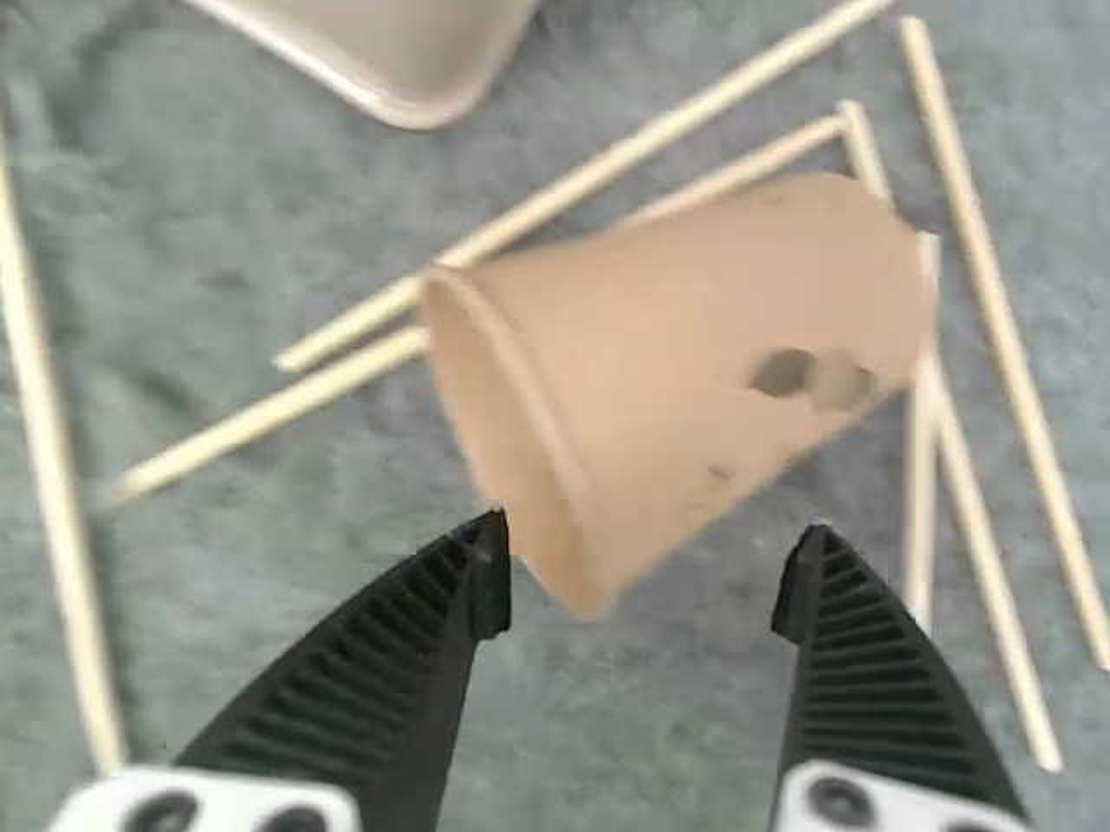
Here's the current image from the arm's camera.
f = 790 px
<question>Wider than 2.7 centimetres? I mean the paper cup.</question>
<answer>yes</answer>
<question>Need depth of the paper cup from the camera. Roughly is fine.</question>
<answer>approximately 13 centimetres</answer>
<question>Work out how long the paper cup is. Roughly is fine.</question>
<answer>approximately 10 centimetres</answer>
